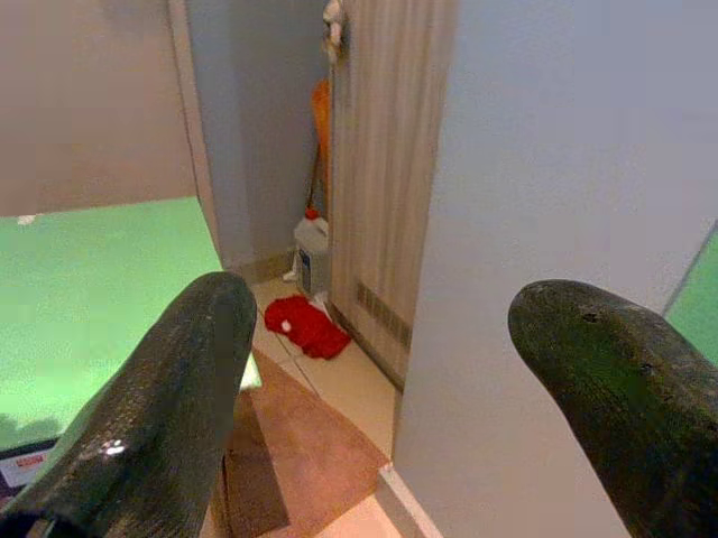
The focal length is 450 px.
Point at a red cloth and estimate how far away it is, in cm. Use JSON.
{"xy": [320, 339], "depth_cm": 118.3}
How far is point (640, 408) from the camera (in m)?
0.066
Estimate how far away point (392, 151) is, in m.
0.842
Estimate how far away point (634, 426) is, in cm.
6.8
